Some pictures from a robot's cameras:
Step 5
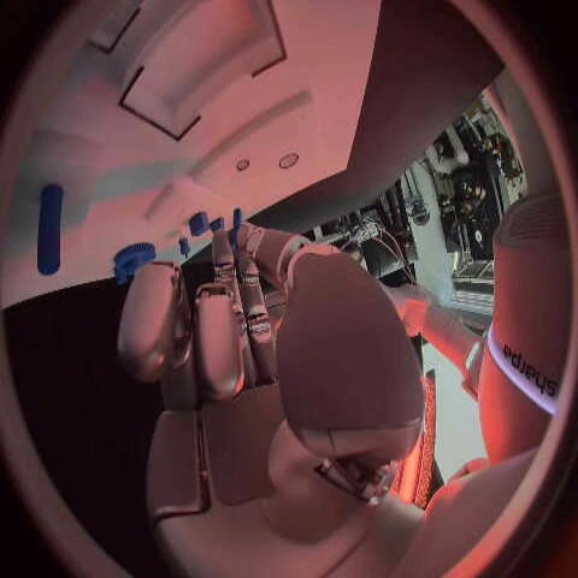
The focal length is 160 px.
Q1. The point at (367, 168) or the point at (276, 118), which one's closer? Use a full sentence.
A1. Depth-wise, of the point at (276, 118) and the point at (367, 168), the nearer is the point at (276, 118).

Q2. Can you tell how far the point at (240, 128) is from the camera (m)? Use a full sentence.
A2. The distance between the camera and the point at (240, 128) comes out to 0.095 meters.

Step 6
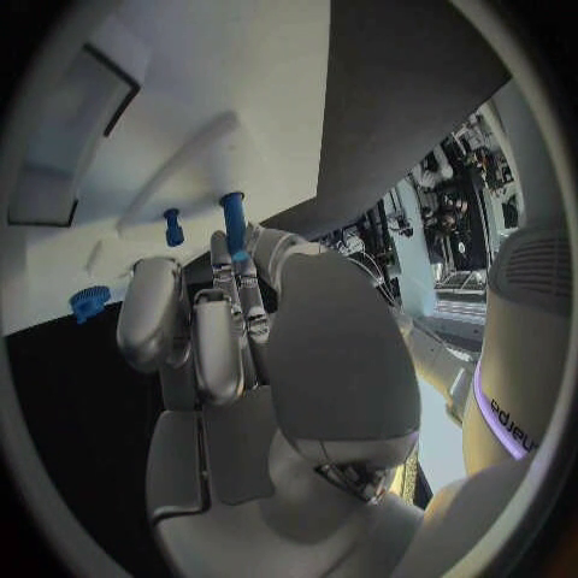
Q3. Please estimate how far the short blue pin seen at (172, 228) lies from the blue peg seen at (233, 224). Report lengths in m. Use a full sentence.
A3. Measured point to point, the short blue pin seen at (172, 228) and the blue peg seen at (233, 224) are 0.046 meters apart.

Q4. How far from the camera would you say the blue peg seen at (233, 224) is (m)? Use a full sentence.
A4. The distance between the camera and the blue peg seen at (233, 224) comes out to 0.117 meters.

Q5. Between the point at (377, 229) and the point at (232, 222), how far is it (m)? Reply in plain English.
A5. Straight-line distance, the point at (232, 222) to the point at (377, 229): 0.575 meters.

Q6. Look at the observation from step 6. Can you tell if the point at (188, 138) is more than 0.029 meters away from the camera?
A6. yep

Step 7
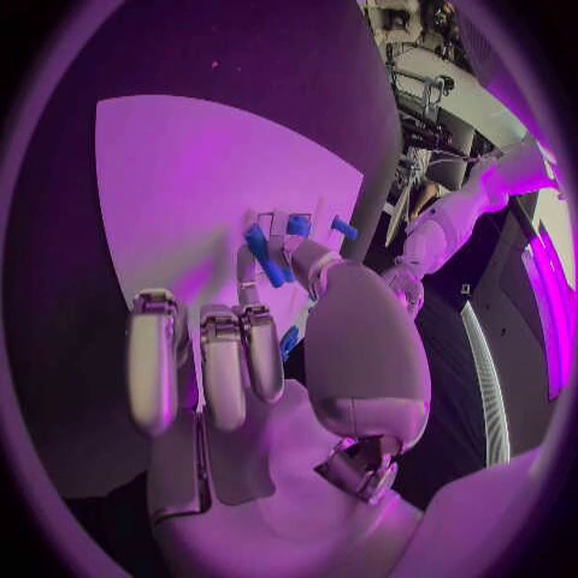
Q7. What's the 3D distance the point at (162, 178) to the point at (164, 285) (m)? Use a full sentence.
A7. Going straight from the point at (162, 178) to the point at (164, 285) covers 0.062 meters.

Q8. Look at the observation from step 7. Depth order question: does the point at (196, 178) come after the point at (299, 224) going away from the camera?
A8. nope

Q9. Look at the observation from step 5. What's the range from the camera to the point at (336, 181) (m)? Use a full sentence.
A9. The point at (336, 181) is at a depth of 0.269 meters.

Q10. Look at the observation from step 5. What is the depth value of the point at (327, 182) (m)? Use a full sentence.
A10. The distance between the lens and the point at (327, 182) is 0.263 meters.

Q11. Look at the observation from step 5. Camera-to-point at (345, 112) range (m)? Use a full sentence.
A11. In camera coordinates, the point at (345, 112) has a depth of 0.111 meters.

